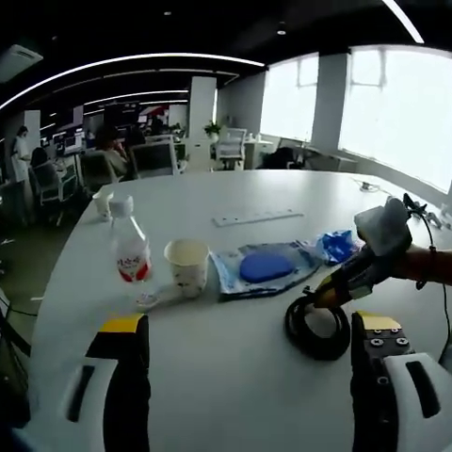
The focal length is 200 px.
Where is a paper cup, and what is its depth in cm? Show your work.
Location: (187, 254)
Edges: (186, 239), (186, 298)
Span in pixels = 298 - 239 = 59 px
Actual span: about 9.5 cm
Distance = focal length * actual span / span in pixels = 200 * 9.5 / 59 = 32.2 cm
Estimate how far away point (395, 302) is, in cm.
30.3
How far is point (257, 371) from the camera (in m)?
0.207
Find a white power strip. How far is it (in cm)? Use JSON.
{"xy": [234, 218], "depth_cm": 56.4}
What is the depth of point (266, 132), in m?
3.994
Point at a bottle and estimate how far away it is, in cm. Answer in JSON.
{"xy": [128, 239], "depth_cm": 21.8}
